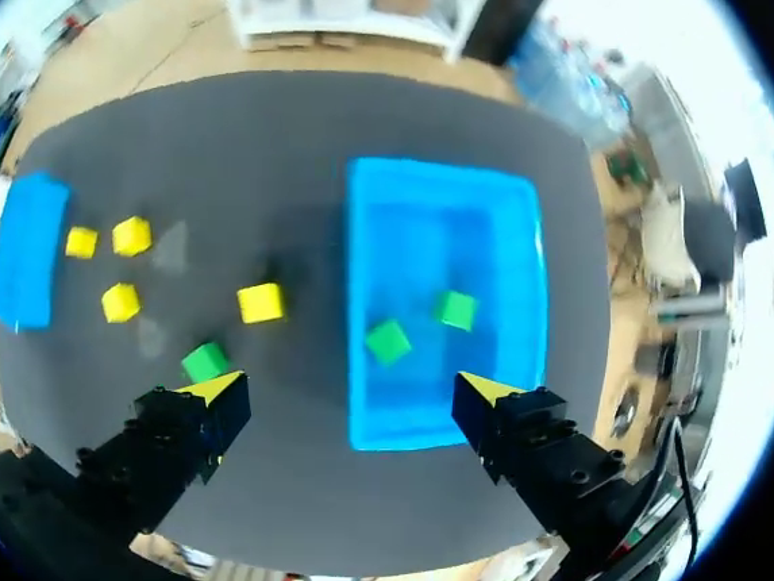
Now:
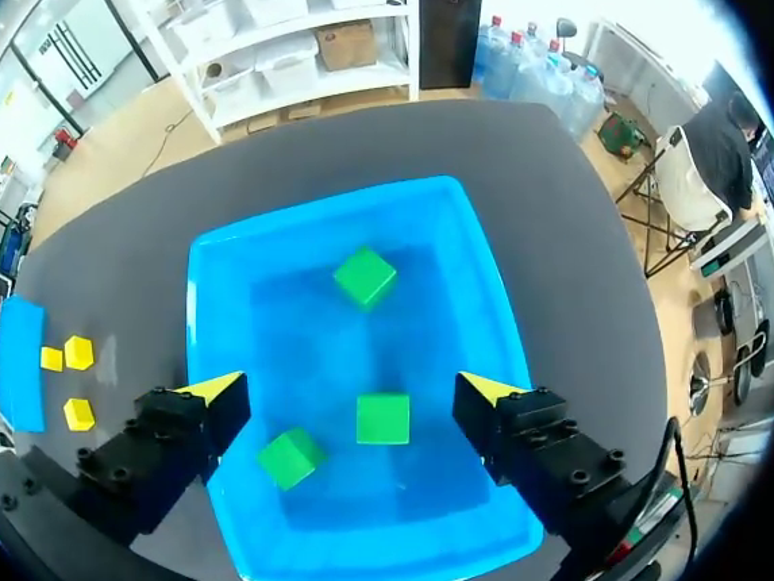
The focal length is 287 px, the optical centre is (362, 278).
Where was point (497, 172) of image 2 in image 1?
[537, 176]
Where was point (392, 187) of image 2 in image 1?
[497, 176]
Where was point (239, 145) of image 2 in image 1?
[343, 77]
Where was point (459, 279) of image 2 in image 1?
[511, 241]
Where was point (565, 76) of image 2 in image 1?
[597, 98]
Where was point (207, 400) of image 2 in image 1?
on the gripper
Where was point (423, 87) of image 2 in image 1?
[462, 55]
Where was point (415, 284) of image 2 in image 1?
[476, 235]
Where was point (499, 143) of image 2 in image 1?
[542, 155]
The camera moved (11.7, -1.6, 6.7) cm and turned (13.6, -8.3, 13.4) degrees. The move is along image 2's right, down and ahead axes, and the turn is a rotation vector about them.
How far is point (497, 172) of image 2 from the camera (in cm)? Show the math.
In image 1: (537, 176)
Lens distortion: too large to triangulate
Depth by eye ≈ 23.9 cm
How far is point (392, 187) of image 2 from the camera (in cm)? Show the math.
In image 1: (497, 176)
Lens distortion: too large to triangulate
Depth by eye ≈ 15.6 cm
